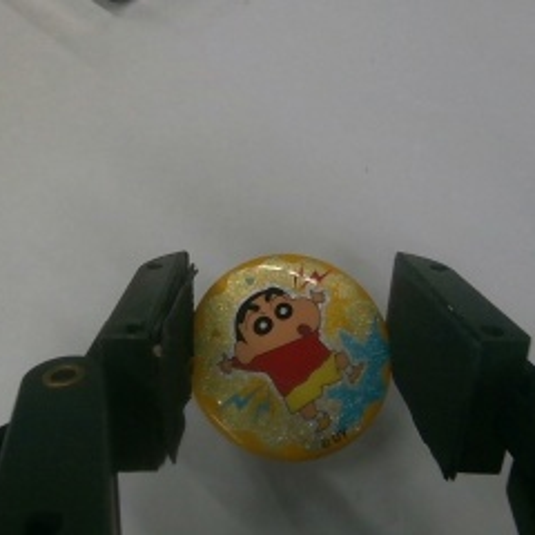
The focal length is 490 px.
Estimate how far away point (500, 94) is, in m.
0.18
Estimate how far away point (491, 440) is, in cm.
7.0
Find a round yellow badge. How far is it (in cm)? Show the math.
Pixel: (290, 333)
Edge pixels: (292, 255), (292, 460)
Apparent size = 460 - 255 = 205 px
Physical size ≈ 3.7 cm
Distance from the camera = focal length × physical size / apparent size = 490 × 3.7 / 205 = 8.8 cm
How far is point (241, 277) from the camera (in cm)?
9.3
